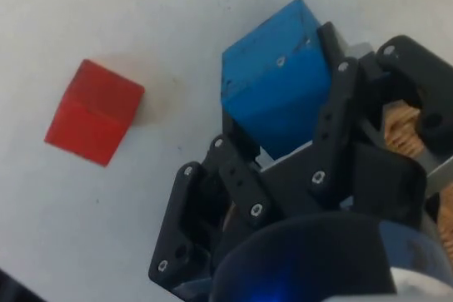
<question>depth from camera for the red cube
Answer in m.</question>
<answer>approximately 0.347m</answer>
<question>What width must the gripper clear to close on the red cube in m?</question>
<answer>approximately 0.048m</answer>
